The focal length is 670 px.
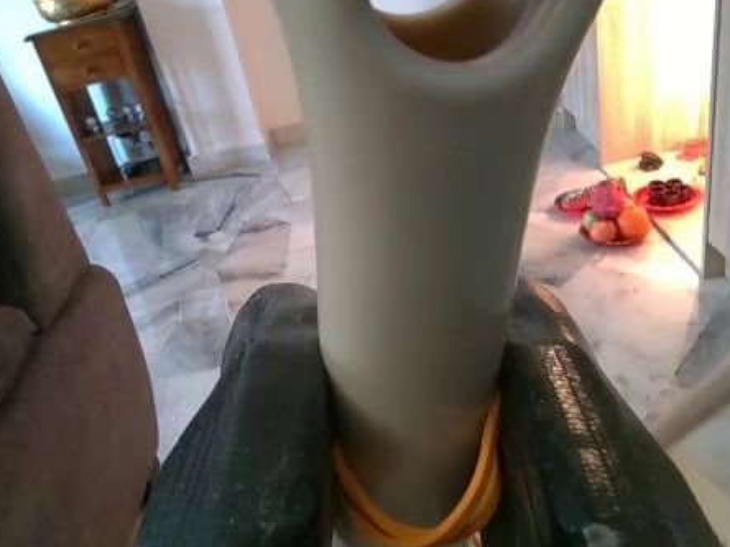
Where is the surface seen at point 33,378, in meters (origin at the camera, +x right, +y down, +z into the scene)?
(-0.407, 0.129, 0.812)

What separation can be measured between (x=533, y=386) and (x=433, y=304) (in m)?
0.01

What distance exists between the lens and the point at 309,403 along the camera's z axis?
0.07 metres

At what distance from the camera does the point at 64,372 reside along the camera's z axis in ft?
2.80

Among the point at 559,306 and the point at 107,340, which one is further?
the point at 107,340

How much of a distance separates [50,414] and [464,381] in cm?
86.3

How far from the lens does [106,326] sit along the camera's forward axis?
3.184 ft

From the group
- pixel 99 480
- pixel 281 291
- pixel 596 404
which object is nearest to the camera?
pixel 596 404

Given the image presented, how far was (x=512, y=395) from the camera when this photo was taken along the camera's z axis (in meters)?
0.07

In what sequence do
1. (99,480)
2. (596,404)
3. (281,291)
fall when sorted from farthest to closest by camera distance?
(99,480) → (281,291) → (596,404)

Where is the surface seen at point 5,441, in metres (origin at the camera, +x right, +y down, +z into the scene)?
(-0.419, 0.196, 0.769)

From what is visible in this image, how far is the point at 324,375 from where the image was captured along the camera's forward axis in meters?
0.07

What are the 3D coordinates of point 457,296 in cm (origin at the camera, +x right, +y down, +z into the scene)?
(0.9, 0.2, 6.3)

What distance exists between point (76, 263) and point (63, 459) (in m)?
0.29

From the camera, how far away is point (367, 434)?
0.07 m

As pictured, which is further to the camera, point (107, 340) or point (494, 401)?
point (107, 340)

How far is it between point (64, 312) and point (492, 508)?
0.93 metres

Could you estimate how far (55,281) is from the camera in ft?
2.96

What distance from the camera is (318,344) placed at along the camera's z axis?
7.4cm

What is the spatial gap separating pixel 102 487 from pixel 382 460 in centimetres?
93.4

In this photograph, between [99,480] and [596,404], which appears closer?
[596,404]

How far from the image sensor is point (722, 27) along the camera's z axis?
3.892 feet
